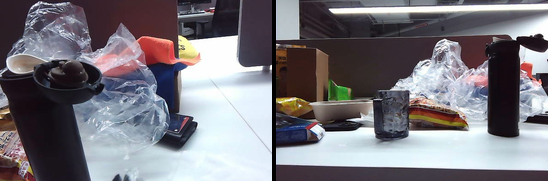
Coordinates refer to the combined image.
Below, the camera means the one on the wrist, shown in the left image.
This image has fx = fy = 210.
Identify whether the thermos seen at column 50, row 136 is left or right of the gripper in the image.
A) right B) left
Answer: B
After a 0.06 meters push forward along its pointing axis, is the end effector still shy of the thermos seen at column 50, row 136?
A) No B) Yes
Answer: B
